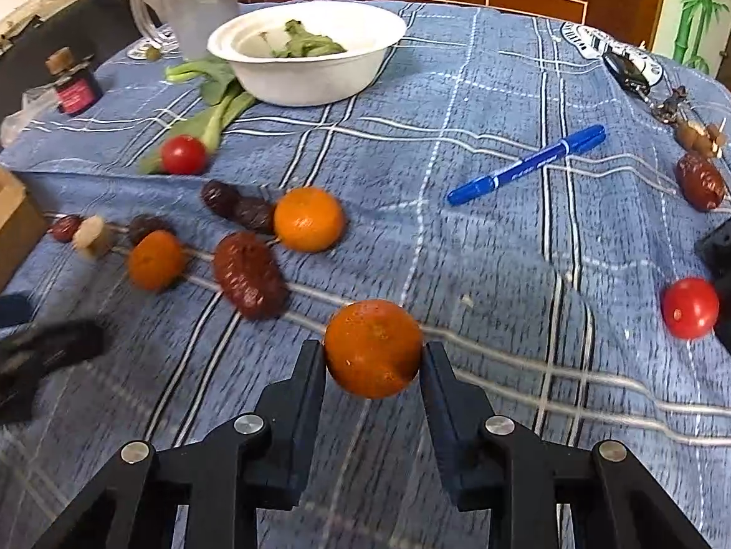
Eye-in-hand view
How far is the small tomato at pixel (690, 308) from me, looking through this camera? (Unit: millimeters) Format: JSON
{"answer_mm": 125}
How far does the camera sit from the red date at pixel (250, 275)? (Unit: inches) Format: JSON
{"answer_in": 6.4}
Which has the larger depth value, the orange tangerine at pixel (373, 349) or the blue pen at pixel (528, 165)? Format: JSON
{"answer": "blue pen"}
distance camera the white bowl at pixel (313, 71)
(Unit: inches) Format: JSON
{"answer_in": 9.0}
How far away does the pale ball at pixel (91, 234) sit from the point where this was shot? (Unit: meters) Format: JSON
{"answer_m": 0.195}
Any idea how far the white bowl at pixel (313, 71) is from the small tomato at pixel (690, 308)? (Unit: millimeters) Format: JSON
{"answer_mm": 252}
